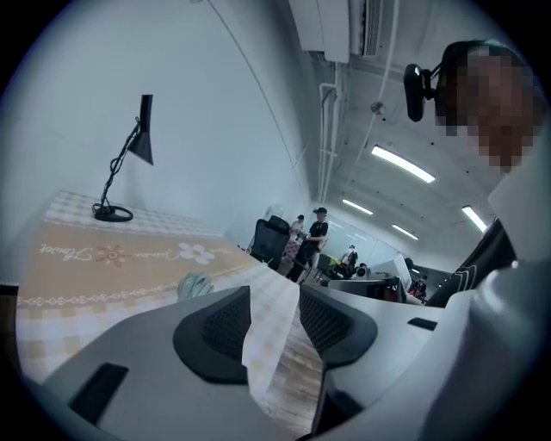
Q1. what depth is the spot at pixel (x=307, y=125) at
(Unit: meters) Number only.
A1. 2.200

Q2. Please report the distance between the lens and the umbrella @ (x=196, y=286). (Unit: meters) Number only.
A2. 0.284

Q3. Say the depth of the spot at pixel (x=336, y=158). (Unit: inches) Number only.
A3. 138.5

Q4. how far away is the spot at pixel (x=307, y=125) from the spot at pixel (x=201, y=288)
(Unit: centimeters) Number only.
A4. 297.0

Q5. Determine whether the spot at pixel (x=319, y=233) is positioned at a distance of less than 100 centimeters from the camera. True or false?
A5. false

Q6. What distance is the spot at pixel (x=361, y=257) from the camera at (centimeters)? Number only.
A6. 445.8

